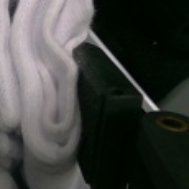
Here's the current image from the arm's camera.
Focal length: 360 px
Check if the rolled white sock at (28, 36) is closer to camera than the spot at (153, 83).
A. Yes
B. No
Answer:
A. Yes
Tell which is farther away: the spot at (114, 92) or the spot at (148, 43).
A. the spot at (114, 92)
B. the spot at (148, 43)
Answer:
B. the spot at (148, 43)
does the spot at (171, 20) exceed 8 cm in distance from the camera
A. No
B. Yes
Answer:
B. Yes
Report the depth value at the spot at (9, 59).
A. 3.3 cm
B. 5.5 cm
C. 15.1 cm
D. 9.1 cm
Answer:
D. 9.1 cm
